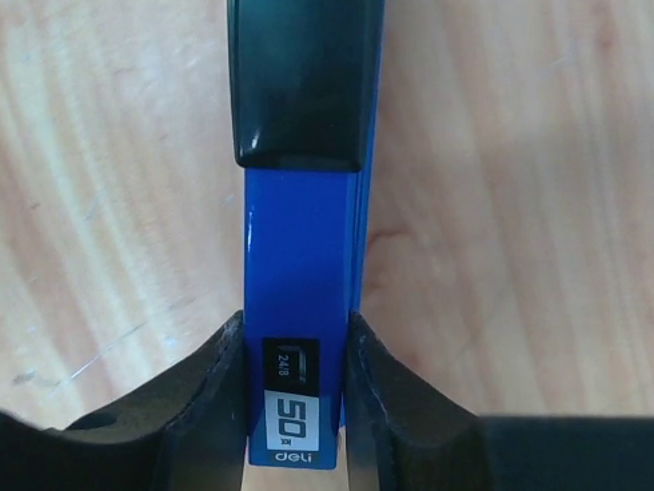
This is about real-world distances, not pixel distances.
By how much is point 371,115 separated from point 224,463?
0.074m

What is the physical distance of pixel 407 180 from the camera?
0.153 m

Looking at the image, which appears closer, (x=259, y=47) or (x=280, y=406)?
(x=259, y=47)

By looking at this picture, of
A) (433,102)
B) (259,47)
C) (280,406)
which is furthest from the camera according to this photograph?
(433,102)

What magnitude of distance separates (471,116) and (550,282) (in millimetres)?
56

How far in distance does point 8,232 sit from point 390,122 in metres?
0.120

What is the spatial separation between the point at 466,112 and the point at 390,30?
3.1 cm

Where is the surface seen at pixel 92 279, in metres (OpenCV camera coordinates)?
(-0.073, 0.011, 0.159)

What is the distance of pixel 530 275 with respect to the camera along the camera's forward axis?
0.518 feet

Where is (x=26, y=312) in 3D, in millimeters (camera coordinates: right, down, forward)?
(-95, 21, 161)

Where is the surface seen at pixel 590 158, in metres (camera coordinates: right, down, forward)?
(0.076, -0.025, 0.151)

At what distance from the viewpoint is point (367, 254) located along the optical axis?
157mm

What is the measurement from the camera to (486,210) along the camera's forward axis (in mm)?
154

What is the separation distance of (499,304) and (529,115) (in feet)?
0.186

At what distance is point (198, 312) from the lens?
161 millimetres

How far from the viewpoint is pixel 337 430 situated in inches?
5.08

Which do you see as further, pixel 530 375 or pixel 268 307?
pixel 530 375

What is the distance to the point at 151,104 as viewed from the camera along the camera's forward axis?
149 millimetres

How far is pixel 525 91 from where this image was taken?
0.485ft

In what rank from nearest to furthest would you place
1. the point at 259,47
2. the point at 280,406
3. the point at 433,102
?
the point at 259,47 → the point at 280,406 → the point at 433,102

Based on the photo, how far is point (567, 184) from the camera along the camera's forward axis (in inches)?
6.01

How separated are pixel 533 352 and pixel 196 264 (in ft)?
0.355
